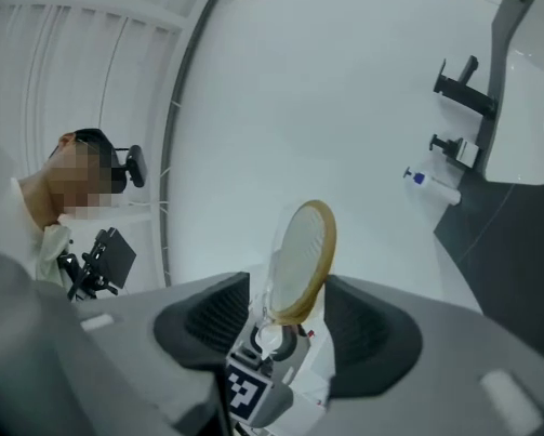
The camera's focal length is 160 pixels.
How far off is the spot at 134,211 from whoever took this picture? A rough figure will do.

roughly 1.48 m

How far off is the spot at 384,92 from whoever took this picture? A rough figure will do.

roughly 0.35 m

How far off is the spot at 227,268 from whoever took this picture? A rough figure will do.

roughly 1.11 m

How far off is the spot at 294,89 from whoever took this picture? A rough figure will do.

roughly 0.53 m

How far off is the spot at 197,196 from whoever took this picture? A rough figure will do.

roughly 1.18 m

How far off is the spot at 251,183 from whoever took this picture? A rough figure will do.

roughly 0.79 m

